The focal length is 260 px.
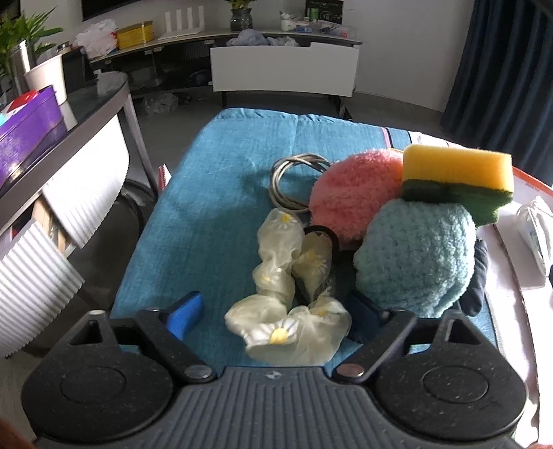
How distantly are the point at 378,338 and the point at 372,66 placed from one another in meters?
1.535

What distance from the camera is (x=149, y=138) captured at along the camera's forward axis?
1.020m

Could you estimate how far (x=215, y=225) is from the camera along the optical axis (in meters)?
0.197

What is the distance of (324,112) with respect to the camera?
1.170 metres

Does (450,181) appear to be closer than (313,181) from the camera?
Yes

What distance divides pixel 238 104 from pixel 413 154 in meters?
1.281

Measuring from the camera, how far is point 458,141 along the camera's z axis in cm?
107.8

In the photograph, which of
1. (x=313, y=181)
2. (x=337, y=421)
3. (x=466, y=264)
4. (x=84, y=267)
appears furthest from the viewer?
(x=84, y=267)

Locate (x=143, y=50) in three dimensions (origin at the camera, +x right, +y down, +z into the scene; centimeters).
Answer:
(-59.9, -84.0, 82.2)

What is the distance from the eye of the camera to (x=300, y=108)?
1.174 metres

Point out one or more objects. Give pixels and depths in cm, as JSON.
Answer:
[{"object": "pale daisy-print scrunchie", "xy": [290, 332], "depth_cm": 10.3}, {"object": "blue towel", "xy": [221, 193], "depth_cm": 22.1}]

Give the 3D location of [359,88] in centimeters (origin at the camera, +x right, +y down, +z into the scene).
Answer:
(48.2, -86.4, 126.6)

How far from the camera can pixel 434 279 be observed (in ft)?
0.343

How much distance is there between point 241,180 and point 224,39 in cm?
97.1

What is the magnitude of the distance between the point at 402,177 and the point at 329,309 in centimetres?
8.3

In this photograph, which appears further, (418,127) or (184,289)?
(418,127)

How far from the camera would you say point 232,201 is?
215mm

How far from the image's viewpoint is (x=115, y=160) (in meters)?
0.433
